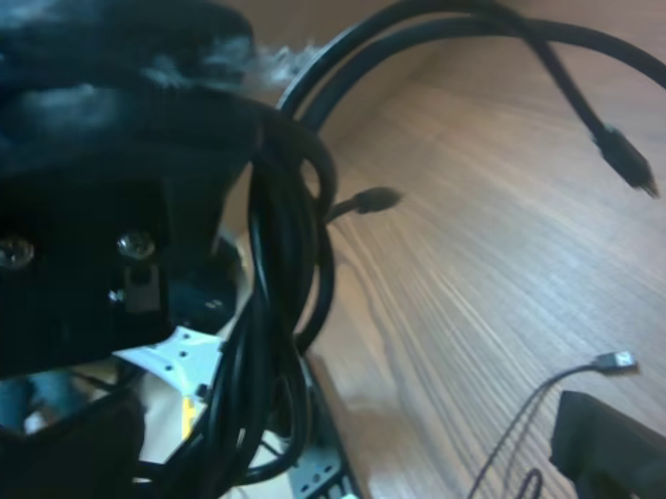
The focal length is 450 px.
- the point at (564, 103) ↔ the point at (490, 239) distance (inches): 9.3
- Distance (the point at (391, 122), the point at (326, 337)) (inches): 18.2
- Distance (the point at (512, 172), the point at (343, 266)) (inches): 11.2
